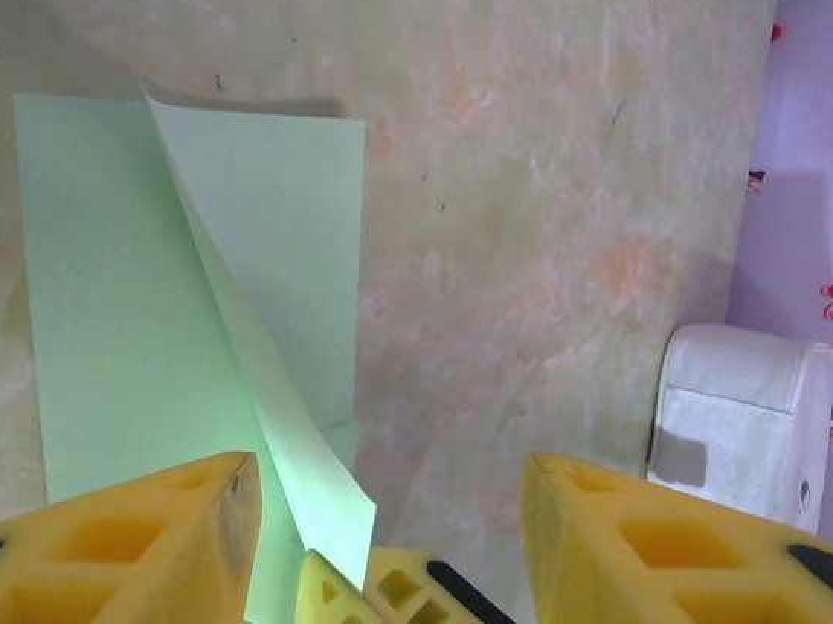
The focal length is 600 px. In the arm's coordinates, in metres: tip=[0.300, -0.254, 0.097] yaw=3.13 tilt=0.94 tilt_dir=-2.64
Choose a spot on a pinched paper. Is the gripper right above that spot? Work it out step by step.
Pinched paper: at (125, 321)
Spot straight below the gripper: (134, 352)
Offset right in the picture ≈ -0.002 m
Offset up in the picture ≈ 0.009 m
Picture right, in the arm's axes = (cos(yaw), sin(yaw)) = (cos(3.13), sin(3.13)) = (-1.000, 0.012)
Picture up, in the arm's axes = (-sin(yaw), cos(yaw)) = (-0.012, -1.000)
Move = offset right * picture right + offset up * picture up = -0.002 * (-1.000, 0.012) + 0.009 * (-0.012, -1.000) = (0.002, -0.009) m
Target = tip + move = (0.300, -0.254) + (0.002, -0.009) = (0.302, -0.263) m
Distance to move = sqrt(0.002^2 + (-0.009)^2) = 0.009 m
Lined up (within 0.02 m)? 0.009 < 0.02, so yes
